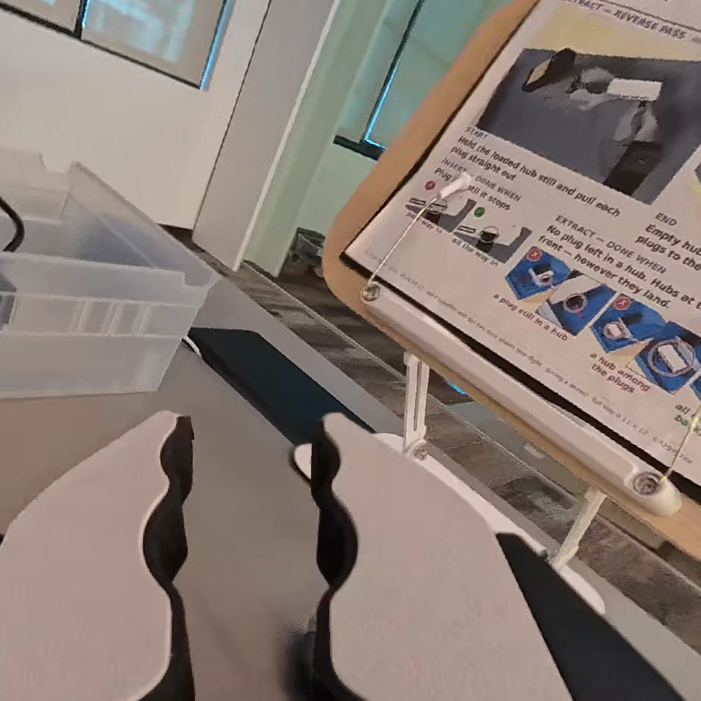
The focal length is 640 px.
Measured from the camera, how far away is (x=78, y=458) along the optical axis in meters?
0.362

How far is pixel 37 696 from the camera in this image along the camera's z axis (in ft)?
0.201

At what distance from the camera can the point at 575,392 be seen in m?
0.359

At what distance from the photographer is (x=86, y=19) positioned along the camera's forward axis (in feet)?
9.514

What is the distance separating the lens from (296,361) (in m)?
0.665

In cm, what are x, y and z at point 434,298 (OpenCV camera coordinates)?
(4.7, -2.7, 41.3)

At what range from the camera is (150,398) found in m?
0.467

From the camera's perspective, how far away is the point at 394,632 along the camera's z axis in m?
0.075

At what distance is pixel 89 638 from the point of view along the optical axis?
0.069 m

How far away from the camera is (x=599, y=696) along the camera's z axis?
2.76 inches
